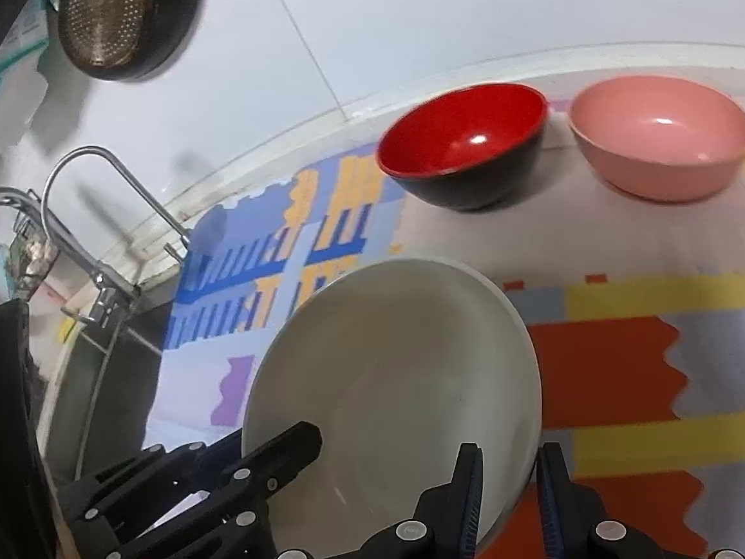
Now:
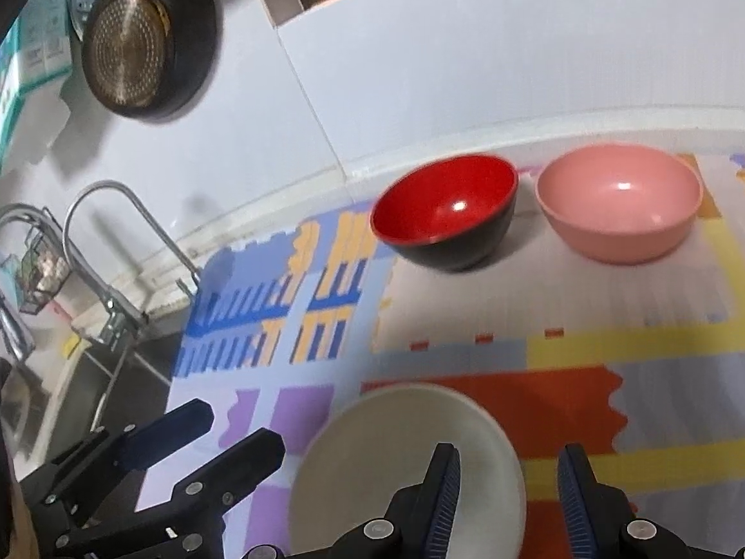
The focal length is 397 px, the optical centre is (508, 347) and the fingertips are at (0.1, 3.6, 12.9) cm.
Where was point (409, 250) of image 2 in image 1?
[422, 185]
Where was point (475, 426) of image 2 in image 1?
[509, 387]
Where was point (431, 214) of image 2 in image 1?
[447, 147]
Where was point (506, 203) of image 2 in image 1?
[533, 133]
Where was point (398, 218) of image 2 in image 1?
[408, 152]
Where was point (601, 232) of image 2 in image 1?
[646, 164]
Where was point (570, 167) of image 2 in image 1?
[605, 97]
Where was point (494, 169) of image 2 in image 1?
[518, 97]
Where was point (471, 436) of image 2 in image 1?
[505, 400]
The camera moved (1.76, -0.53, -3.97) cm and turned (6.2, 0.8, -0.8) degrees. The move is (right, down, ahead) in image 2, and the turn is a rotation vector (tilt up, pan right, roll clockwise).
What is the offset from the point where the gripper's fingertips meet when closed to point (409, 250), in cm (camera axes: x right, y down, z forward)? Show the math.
Match in image 1: (422, 185)
Lens distortion: too large to triangulate
Estimated depth: about 26.4 cm
Right of the camera: about -6.9 cm
Down from the camera: about -6.7 cm
Offset = (right, down, depth) - fingertips = (-6.9, -6.7, 26.4) - (0.1, 3.6, 12.9) = (-7.0, -10.3, 13.5) cm
Would closing now pinch that exact spot? no
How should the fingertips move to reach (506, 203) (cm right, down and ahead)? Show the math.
Match in image 1: (533, 133)
Lens distortion: too large to triangulate
Estimated depth: about 26.0 cm
Right of the camera: about -0.2 cm
Down from the camera: about -9.9 cm
Offset = (right, down, depth) - fingertips = (-0.2, -9.9, 26.0) - (0.1, 3.6, 12.9) = (-0.3, -13.5, 13.1) cm
Would closing now pinch that exact spot? no
